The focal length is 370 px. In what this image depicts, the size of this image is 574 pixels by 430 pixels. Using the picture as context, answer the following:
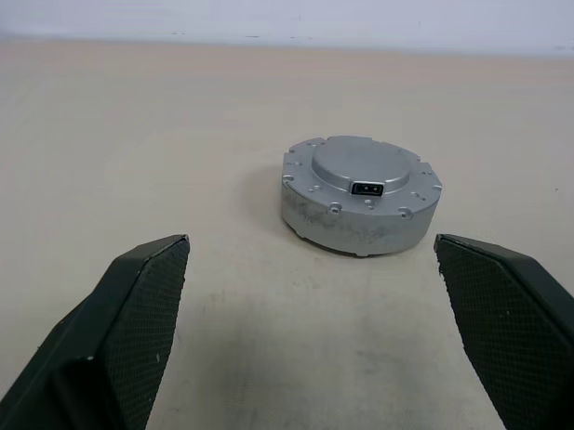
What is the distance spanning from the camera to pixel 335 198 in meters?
0.173

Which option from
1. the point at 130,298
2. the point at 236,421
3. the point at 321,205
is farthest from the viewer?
the point at 321,205

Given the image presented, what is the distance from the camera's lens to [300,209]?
18.0 centimetres

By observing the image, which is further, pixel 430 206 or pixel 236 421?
pixel 430 206

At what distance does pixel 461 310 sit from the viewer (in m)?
0.090

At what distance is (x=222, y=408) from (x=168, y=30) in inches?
19.86

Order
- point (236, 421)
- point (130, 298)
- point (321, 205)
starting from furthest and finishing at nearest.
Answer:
point (321, 205) → point (236, 421) → point (130, 298)

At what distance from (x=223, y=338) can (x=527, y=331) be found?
0.108 m

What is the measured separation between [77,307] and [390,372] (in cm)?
11.2

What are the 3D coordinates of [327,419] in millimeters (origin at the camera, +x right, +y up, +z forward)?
(14, -69, 122)

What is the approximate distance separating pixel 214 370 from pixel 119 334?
81mm

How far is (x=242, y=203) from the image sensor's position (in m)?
0.220

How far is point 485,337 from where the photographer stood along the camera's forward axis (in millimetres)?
80

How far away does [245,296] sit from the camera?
163mm

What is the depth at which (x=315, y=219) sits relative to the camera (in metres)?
0.176

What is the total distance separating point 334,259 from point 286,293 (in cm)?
3.4

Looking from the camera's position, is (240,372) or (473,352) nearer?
(473,352)

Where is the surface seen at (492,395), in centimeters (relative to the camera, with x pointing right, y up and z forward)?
(4.3, -3.8, 7.6)

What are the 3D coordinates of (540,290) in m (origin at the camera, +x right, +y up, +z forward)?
(0.046, -0.014, 0.066)

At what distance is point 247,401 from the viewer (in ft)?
0.410

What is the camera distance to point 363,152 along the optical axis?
195mm

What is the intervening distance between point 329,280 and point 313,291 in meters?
0.011

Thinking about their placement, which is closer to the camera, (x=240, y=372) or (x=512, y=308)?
(x=512, y=308)
